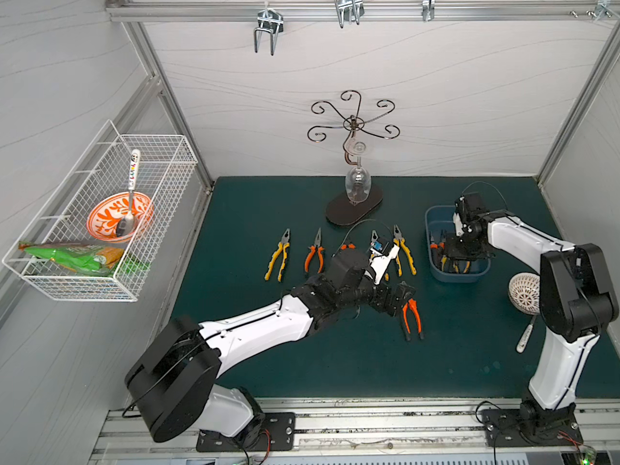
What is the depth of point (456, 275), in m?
0.99
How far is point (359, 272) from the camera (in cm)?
63.7
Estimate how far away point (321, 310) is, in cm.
60.5
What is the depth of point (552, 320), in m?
0.55
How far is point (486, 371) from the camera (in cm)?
83.5
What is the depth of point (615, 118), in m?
0.93
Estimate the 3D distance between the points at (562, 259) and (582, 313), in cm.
8.3
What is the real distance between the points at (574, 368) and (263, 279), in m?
0.74
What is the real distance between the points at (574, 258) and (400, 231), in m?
0.57
